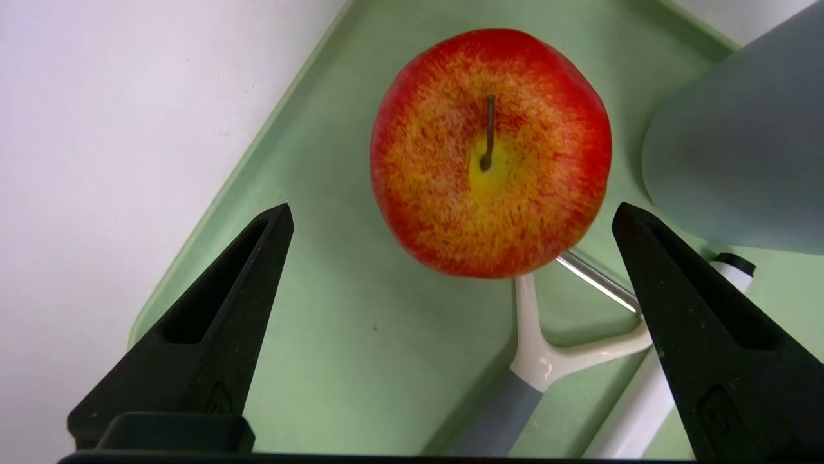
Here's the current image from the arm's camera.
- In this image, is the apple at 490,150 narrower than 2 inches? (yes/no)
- No.
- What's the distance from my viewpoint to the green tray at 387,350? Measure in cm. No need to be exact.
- Around 19 centimetres.
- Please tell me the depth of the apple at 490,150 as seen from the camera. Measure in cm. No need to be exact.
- Around 12 centimetres.
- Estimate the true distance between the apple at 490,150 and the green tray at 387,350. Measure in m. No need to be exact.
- Around 0.11 metres.
